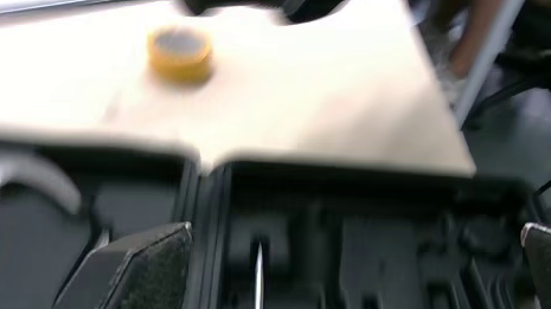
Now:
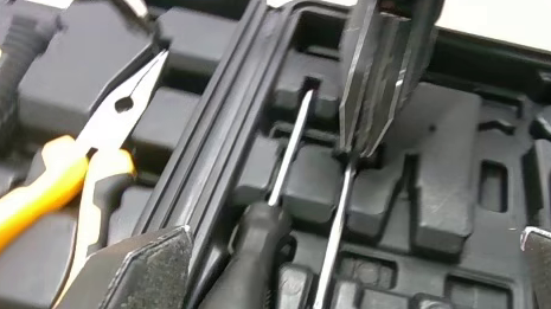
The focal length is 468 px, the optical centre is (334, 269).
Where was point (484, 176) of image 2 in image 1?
[432, 298]
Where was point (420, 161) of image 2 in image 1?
[378, 304]
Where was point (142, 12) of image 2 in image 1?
[75, 205]
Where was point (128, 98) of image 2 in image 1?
hidden
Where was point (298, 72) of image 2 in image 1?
[244, 233]
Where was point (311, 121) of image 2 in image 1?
[268, 283]
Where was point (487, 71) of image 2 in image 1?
[410, 195]
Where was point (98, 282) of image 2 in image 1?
on the gripper
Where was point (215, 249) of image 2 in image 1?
out of view
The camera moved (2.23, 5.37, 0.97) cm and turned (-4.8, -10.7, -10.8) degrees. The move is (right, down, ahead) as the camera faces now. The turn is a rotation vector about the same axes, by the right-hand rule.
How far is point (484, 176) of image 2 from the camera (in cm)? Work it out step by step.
In image 1: (432, 298)
Lens distortion: small
Corrected for the turn = (432, 298) rotated by (4.8, 10.7, 10.8) degrees = (523, 287)
Parallax in y = 287 - 176 = 111 px
Pixels from centre = 287 - 269 = 18 px
Depth = (focal length * move down - pixels from centre * move ahead) / parallax = (468 * 5.37 - 18 * 0.97) / 111 = (2513.16 - 17.46) / 111 = 2495.7 / 111 = 22.5 cm
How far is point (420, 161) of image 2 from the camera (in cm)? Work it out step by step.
In image 1: (378, 304)
Lens distortion: small
Corrected for the turn = (378, 304) rotated by (4.8, 10.7, 10.8) degrees = (464, 282)
Parallax in y = 282 - 161 = 121 px
Pixels from centre = 282 - 269 = 13 px
Depth = (focal length * move down - pixels from centre * move ahead) / parallax = (468 * 5.37 - 13 * 0.97) / 121 = (2513.16 - 12.61) / 121 = 2500.55 / 121 = 20.7 cm
